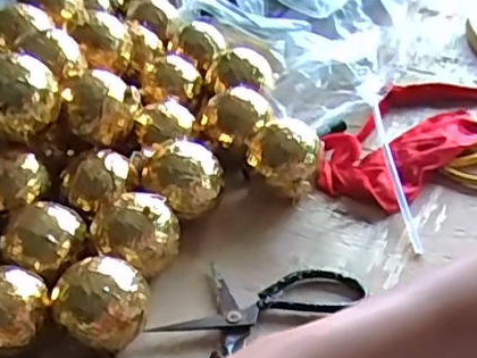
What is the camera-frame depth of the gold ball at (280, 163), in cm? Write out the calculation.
Edge pixels: (285, 117), (285, 198)
Physical size across the line of sight ≈ 7.9 cm
Size in pixels = 198 - 117 = 81 px
Focal length ≈ 670 px
Depth = focal length * physical size / size in pixels = 670 * 7.9 / 81 = 65.3 cm
